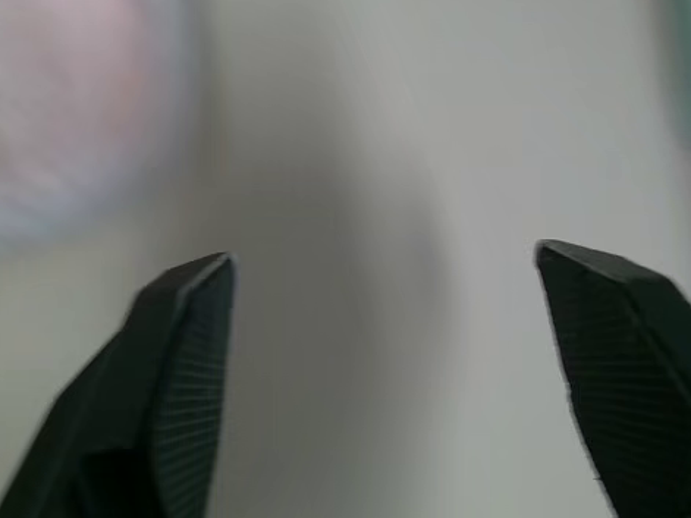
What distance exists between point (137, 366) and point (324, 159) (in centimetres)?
10.3

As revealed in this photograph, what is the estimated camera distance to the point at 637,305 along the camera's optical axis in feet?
0.232

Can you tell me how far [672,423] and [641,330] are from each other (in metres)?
0.011

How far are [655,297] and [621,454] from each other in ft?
0.066

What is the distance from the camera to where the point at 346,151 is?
0.164 meters

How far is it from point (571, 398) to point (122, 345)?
2.58 inches

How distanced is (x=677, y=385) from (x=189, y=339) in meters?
0.055

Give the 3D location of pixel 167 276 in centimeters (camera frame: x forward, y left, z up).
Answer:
(8.1, 2.5, -0.2)

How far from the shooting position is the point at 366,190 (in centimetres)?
16.7

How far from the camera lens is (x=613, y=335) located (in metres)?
0.074

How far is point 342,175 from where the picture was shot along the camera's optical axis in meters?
0.161

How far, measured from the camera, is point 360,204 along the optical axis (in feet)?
0.540

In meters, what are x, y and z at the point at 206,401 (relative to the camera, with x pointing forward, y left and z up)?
(0.075, 0.018, -0.018)

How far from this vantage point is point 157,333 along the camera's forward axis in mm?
67

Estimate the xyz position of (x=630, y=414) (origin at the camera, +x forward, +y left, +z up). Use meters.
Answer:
(0.071, -0.034, -0.019)

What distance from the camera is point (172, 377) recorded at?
64 mm

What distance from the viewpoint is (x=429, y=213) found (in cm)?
18.2

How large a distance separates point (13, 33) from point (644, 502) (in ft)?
0.385
